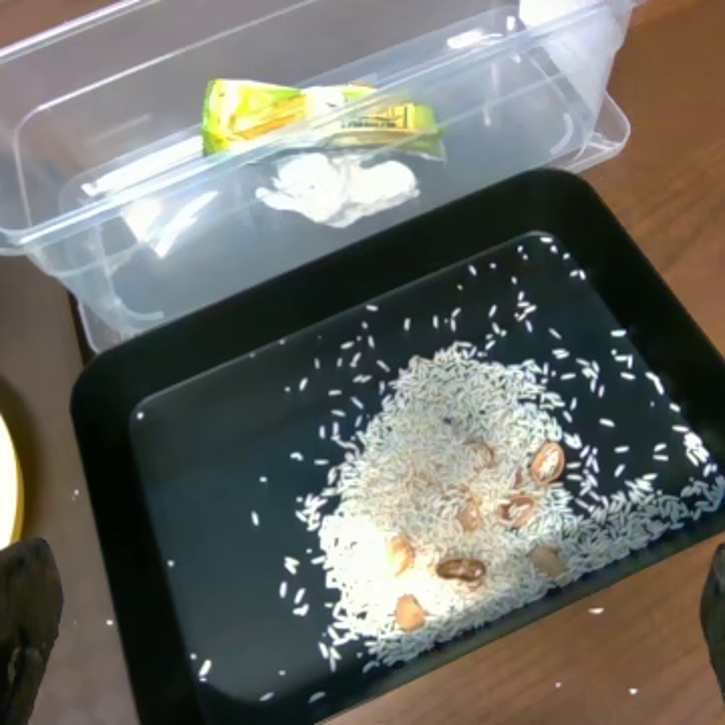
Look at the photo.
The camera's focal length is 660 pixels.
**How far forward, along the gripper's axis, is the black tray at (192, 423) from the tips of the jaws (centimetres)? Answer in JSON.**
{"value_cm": 21.2}

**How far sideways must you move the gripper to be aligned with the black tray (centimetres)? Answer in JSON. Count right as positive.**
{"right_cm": -9.1}

